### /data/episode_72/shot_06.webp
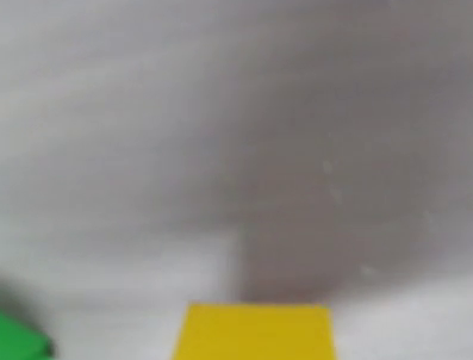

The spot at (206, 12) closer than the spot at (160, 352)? yes
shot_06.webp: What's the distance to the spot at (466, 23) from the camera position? approximately 10.5 centimetres
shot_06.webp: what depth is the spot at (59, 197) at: approximately 13.8 centimetres
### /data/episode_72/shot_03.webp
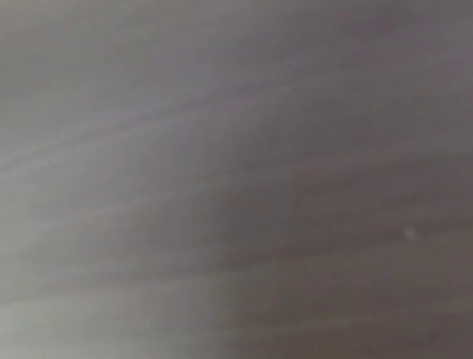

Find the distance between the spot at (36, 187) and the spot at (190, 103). approximately 4.7 centimetres
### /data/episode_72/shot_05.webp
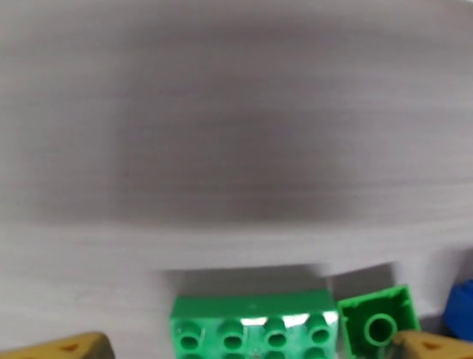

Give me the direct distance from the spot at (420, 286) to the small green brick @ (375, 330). approximately 3.1 centimetres
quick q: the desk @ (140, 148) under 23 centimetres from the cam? yes
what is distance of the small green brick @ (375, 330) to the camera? approximately 13.1 centimetres
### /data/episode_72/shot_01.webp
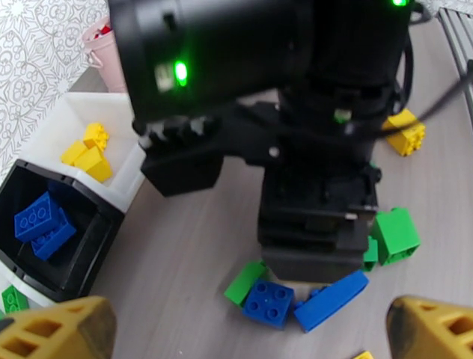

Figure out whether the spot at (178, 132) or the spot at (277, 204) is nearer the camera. the spot at (277, 204)
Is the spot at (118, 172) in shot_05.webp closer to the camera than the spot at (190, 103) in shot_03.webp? no
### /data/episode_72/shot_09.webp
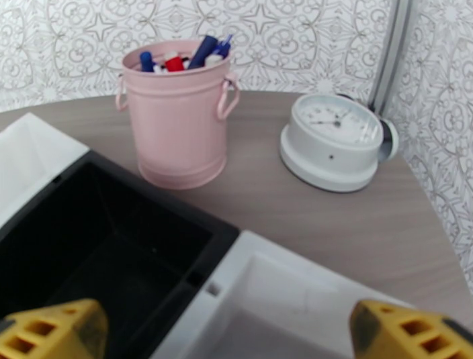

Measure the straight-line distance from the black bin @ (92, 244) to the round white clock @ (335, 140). approximately 22.7 centimetres
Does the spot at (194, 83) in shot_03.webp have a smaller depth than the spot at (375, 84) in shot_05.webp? yes
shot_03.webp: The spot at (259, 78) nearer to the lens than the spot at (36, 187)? yes
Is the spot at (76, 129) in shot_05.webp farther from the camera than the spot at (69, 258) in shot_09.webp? no
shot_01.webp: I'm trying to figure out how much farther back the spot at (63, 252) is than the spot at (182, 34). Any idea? approximately 25.8 centimetres
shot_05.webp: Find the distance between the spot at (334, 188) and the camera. approximately 13.4 centimetres
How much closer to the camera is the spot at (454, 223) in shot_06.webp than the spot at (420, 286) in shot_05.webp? 2.5 centimetres
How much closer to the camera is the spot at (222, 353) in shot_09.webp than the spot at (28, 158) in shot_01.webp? 17.1 centimetres
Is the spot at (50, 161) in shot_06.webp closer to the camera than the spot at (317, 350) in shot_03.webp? no
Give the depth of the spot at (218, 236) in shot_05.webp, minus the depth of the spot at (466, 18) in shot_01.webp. -31.1 centimetres
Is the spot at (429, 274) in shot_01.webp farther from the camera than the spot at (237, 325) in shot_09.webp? yes
